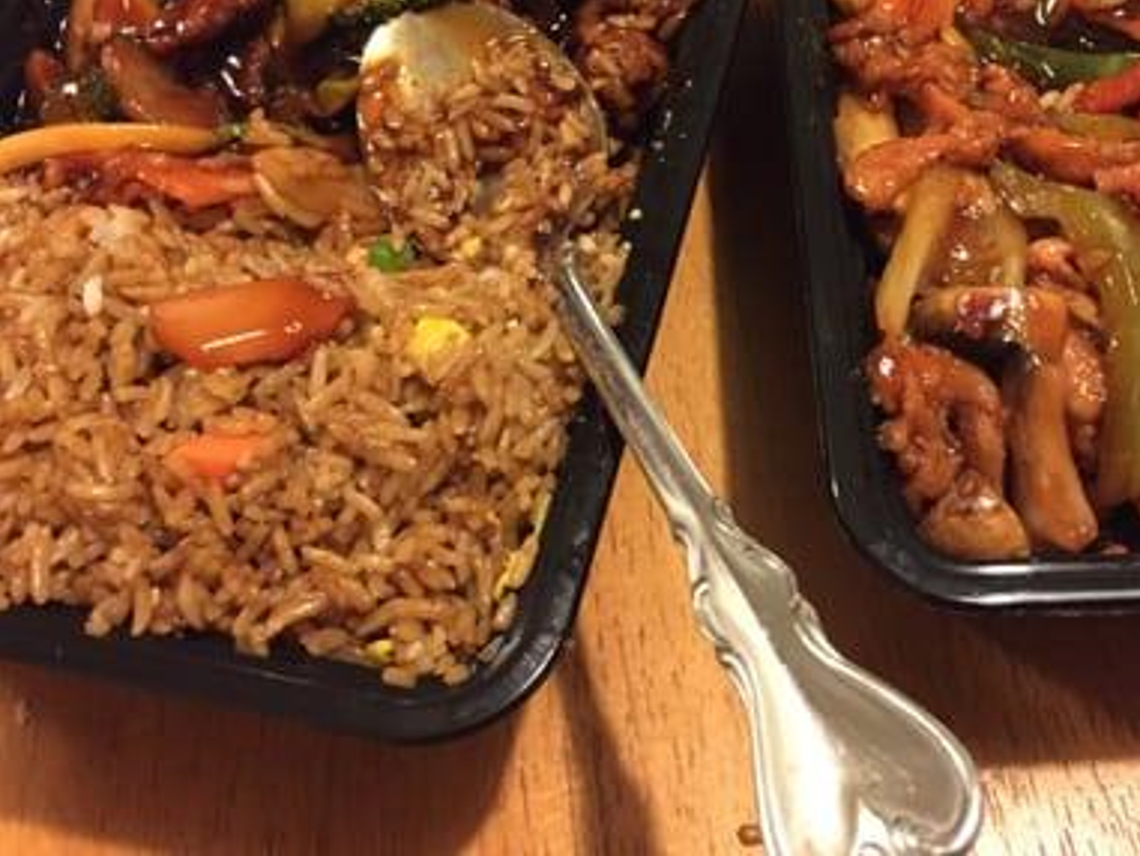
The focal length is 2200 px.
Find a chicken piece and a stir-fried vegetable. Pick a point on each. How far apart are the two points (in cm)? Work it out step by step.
Chicken piece: at (935, 417), depth ~ 42.5 cm
Stir-fried vegetable: at (1126, 327), depth ~ 43.4 cm
Difference across the image ~ 4.2 cm
Depth difference = 43.4 - 42.5 = 0.9 cm
Straight-line distance = sqrt(difference across the image**2 + depth difference**2) = sqrt(4.2**2 + 0.9**2) = 4.3 cm
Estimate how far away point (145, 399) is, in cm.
43.0
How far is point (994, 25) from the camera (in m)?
0.511
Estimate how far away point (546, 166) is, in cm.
47.9
